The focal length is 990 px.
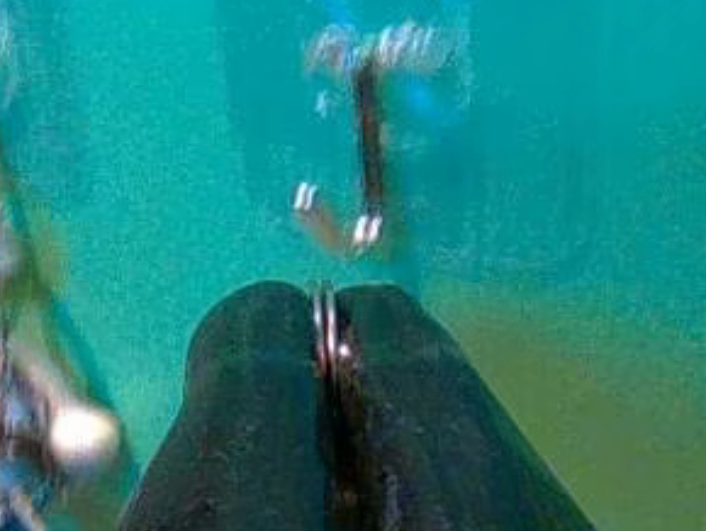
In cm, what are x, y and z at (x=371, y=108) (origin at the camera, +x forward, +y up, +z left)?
(13.2, 2.1, -0.2)

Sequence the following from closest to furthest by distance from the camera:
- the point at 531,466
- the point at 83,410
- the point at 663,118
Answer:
the point at 531,466 < the point at 663,118 < the point at 83,410

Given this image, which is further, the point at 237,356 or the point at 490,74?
the point at 490,74

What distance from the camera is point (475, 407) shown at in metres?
0.080

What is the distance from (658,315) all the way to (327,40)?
55mm

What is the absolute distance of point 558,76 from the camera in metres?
0.116

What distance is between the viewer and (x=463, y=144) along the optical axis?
0.126 m

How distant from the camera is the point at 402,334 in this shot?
92 millimetres

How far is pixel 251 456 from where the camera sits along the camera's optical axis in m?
0.070

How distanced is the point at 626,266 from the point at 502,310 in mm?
18

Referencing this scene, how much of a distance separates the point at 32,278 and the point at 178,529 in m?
0.141

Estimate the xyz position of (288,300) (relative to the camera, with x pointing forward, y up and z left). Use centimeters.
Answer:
(9.8, -0.4, 0.7)

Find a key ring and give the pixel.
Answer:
(327, 322)

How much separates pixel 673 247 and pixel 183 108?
76 millimetres

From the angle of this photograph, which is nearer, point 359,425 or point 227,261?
point 359,425

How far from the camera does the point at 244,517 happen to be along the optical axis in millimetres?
65

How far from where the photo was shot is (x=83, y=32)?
0.519 feet

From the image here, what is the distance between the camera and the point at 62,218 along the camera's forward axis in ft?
0.592
